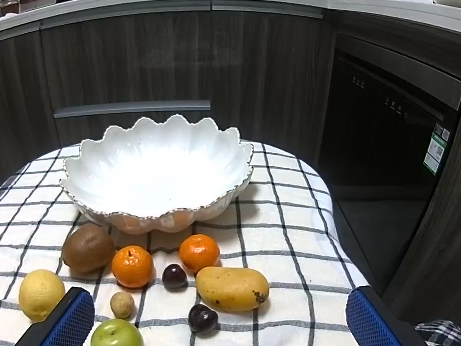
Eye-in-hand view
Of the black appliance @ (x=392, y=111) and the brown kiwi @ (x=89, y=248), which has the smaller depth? the brown kiwi
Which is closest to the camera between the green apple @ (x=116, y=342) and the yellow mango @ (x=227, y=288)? the green apple
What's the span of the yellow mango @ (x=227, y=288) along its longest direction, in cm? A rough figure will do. ~7 cm
